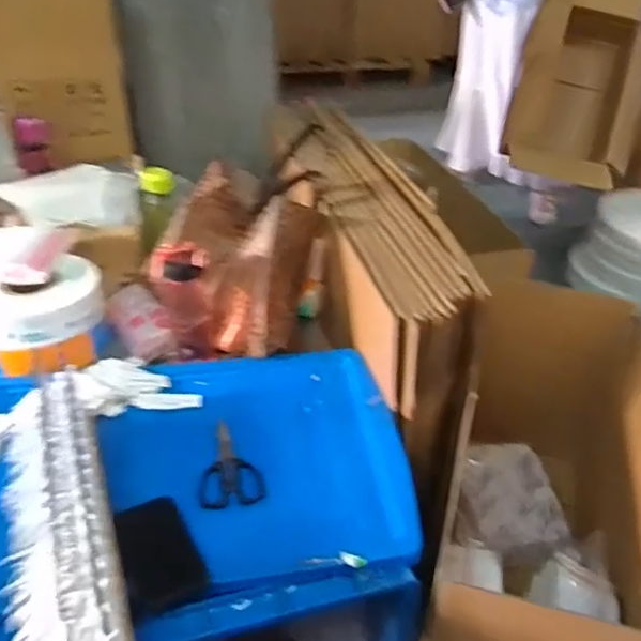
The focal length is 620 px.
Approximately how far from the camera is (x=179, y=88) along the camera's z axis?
1767 millimetres

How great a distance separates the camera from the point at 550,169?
1877mm

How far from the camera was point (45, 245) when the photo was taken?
3.822 ft

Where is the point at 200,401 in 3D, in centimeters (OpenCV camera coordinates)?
(-19.1, 13.6, 99.6)

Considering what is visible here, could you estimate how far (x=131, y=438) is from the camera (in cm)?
92.6

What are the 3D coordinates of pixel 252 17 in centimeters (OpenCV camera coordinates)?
(-17.5, -79.2, 173.2)

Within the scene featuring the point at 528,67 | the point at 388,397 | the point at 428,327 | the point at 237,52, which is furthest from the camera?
the point at 528,67

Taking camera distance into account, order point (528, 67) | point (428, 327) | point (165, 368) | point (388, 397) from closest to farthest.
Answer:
1. point (428, 327)
2. point (388, 397)
3. point (165, 368)
4. point (528, 67)

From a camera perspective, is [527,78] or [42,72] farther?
[527,78]

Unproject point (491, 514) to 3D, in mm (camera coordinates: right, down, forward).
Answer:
(347, 394, 1192)

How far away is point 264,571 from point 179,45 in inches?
57.04

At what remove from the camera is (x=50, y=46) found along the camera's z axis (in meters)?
1.498

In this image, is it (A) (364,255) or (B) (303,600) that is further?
(A) (364,255)

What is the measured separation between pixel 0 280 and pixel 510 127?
1.536 m

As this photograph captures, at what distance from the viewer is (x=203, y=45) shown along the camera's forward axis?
1.711 meters

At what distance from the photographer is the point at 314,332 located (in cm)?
120.9

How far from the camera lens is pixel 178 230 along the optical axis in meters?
1.121

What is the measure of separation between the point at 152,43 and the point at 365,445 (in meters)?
1.322

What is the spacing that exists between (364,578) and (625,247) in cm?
150.7

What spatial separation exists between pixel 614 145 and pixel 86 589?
1.965 metres

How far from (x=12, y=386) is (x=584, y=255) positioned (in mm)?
1703

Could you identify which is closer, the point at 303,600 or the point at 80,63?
the point at 303,600

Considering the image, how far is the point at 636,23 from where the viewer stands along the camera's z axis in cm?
188.6
